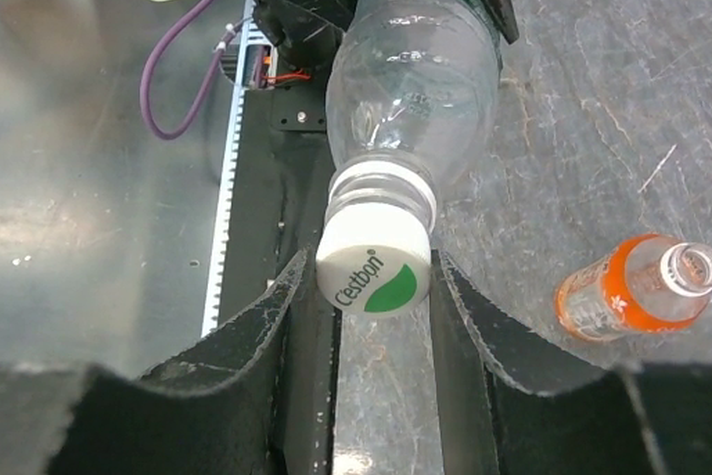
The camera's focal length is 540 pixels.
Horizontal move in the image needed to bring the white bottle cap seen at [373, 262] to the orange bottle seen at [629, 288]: right.
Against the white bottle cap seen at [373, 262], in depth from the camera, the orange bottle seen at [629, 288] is farther.
